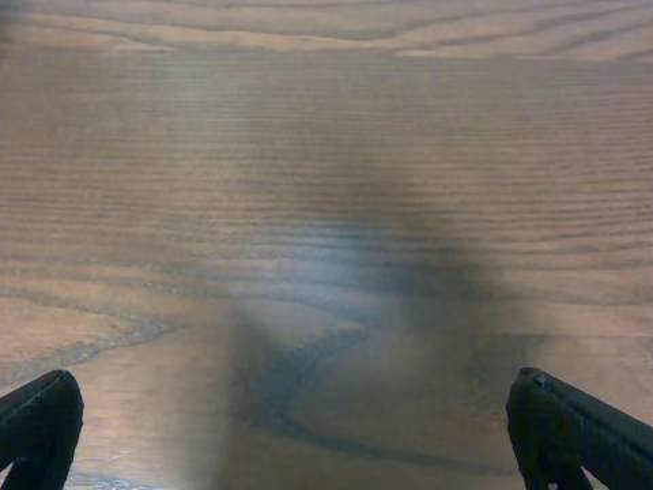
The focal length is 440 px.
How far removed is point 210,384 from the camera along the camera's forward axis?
0.581 feet

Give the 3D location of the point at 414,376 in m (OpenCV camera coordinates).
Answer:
(0.036, 0.054, 0.186)

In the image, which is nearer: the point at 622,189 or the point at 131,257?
the point at 131,257

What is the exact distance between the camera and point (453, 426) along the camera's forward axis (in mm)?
178

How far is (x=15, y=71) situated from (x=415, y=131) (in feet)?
0.80

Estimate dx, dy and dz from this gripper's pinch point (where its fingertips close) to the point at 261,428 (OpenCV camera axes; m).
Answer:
(-0.017, 0.037, 0.077)

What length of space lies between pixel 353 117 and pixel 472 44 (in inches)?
4.12

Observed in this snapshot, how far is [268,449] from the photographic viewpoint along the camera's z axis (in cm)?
16.8

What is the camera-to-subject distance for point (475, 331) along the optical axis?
19.8cm

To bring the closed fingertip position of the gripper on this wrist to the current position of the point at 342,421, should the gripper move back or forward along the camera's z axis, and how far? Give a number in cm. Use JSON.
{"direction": "forward", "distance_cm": 8.1}

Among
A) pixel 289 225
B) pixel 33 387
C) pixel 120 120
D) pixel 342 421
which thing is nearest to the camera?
pixel 33 387

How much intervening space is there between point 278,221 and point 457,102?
0.435ft

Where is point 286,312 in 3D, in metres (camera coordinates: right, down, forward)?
(-0.018, 0.030, 0.195)

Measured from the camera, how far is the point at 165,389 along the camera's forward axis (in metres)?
0.17

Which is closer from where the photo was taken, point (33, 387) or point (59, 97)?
point (33, 387)

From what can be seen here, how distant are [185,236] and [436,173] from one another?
0.437ft

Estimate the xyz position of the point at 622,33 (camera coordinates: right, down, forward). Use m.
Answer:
(0.196, -0.140, 0.307)

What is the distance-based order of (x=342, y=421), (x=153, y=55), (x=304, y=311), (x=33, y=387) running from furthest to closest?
1. (x=153, y=55)
2. (x=304, y=311)
3. (x=342, y=421)
4. (x=33, y=387)

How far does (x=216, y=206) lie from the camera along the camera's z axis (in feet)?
0.71

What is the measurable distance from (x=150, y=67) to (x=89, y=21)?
0.215 feet

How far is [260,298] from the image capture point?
197 millimetres

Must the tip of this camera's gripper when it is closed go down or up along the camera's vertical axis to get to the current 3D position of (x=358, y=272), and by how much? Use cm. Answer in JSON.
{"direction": "up", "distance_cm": 2.2}

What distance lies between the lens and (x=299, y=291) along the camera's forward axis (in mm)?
200

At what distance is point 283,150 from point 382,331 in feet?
0.36

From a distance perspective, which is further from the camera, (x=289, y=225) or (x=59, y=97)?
(x=59, y=97)

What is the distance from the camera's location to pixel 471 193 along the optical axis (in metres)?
0.23

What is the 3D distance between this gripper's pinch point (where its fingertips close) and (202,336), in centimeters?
10.2
